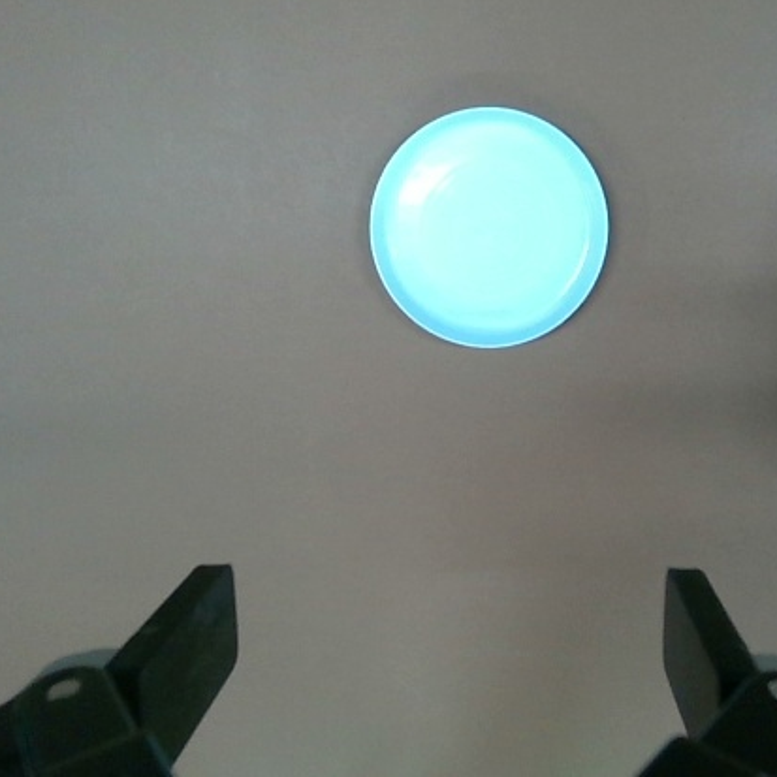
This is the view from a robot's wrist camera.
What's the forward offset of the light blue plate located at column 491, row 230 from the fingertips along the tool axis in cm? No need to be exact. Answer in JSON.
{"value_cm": 43}
